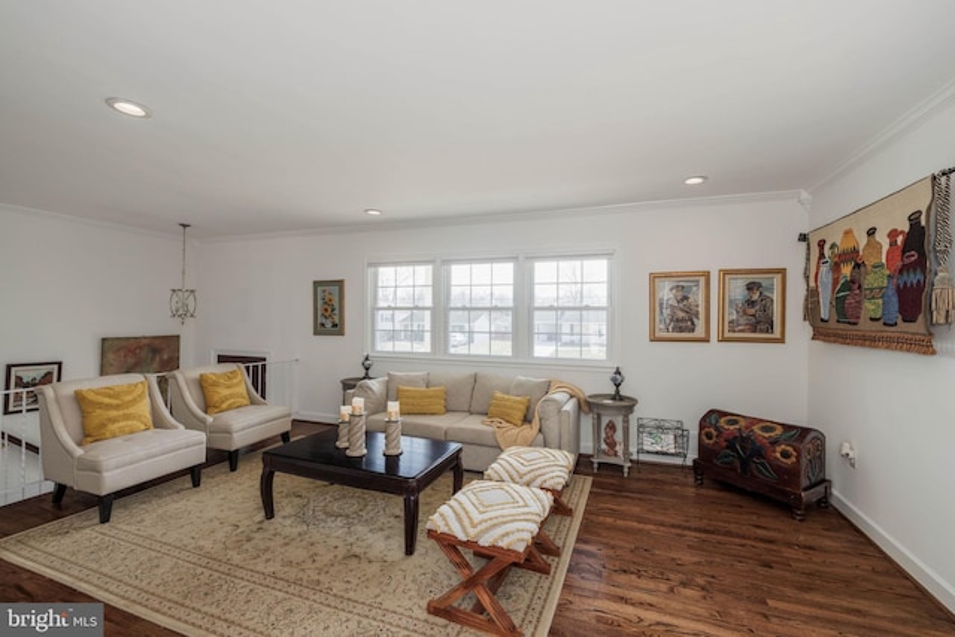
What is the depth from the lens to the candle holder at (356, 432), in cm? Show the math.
Edges: (355, 413), (356, 457)
Actual span across the view ≈ 31.2 cm
Span in pixels = sqrt((356 - 355)^2 + (457 - 413)^2) = 44 px
Focal length ≈ 420 px
Depth = focal length * actual span / span in pixels = 420 * 31.2 / 44 = 297.8 cm
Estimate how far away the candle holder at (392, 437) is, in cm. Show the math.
Edges: (392, 419), (392, 456)
Actual span across the view ≈ 26.6 cm
Span in pixels = 456 - 419 = 37 px
Depth = focal length * actual span / span in pixels = 420 * 26.6 / 37 = 301.9 cm
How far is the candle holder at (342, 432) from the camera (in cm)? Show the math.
Edges: (344, 415), (343, 449)
Actual span across the view ≈ 25.4 cm
Span in pixels = sqrt((344 - 343)^2 + (449 - 415)^2) = 34 px
Depth = focal length * actual span / span in pixels = 420 * 25.4 / 34 = 313.8 cm
